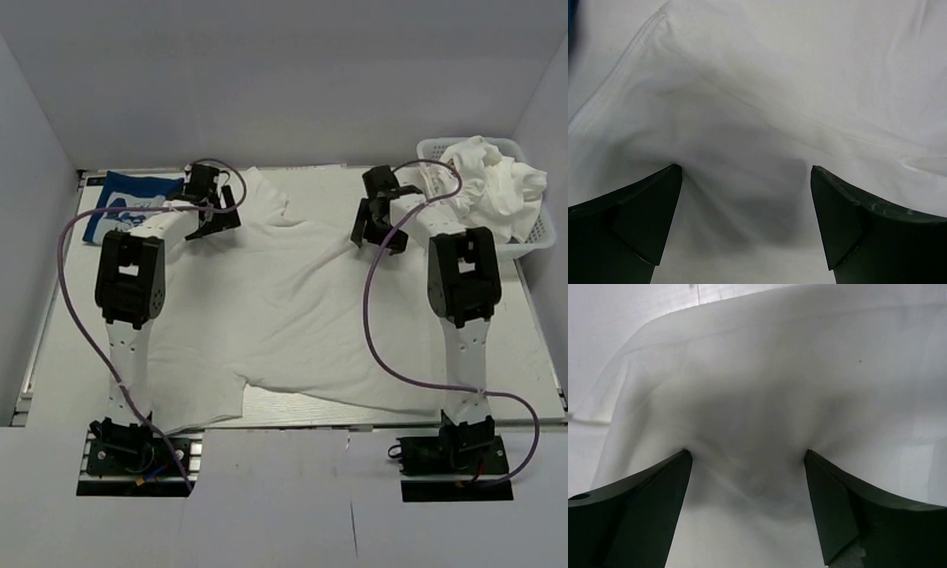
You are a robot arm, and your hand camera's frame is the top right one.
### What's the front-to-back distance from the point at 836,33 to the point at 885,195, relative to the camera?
~33 mm

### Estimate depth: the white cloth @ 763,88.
~147 mm

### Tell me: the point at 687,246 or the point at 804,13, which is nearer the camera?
the point at 804,13

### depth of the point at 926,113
~168 mm

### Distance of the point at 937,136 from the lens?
~174 mm

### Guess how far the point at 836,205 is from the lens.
~102 mm

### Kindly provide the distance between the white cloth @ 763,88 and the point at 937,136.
~138 mm

